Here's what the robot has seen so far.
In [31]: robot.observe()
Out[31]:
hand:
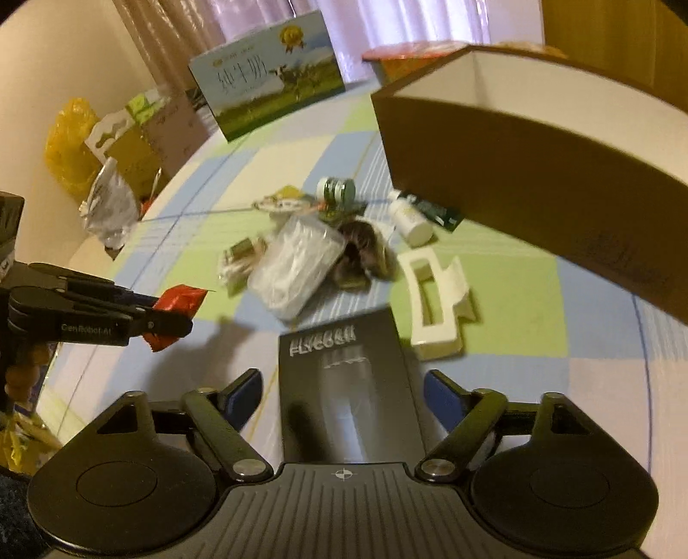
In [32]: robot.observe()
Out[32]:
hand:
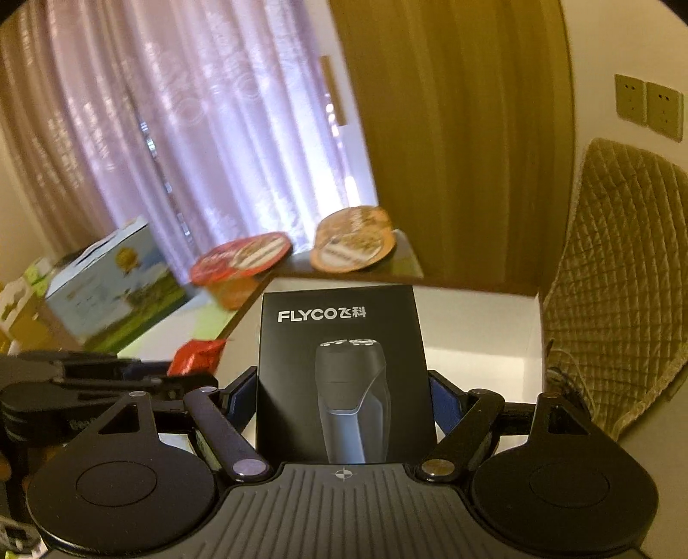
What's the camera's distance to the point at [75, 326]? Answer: Maybe 483 mm.
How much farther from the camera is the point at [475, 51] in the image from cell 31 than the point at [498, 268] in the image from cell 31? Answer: Around 71 mm, I think.
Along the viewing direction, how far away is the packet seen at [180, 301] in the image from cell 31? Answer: Roughly 228 mm from the viewpoint.
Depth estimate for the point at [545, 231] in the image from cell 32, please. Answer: 693 mm or so.
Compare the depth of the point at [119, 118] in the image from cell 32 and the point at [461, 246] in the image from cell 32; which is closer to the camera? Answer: The point at [461, 246] in the image from cell 32, I think.
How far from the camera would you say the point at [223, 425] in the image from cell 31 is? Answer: It's about 74 mm away.
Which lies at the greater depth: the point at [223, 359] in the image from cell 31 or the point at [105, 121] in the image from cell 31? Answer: The point at [105, 121] in the image from cell 31 is further.
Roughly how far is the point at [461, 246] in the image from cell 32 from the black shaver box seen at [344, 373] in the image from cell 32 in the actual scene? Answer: Just about 654 mm.
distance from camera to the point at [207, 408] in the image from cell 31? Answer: About 82 mm.
